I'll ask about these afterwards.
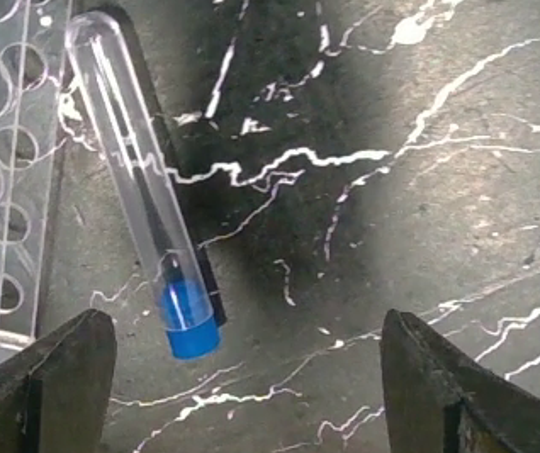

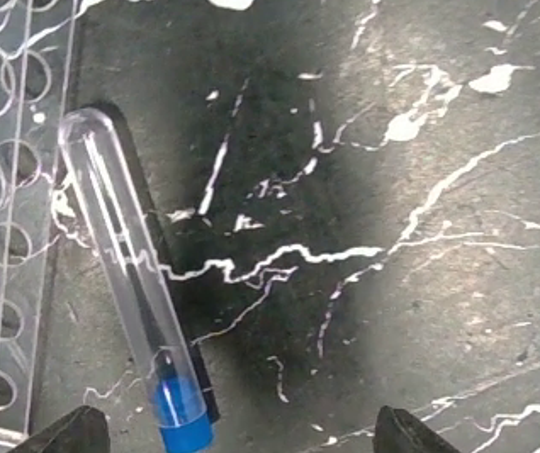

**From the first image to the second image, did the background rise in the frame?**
no

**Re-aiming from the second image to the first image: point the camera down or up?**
down

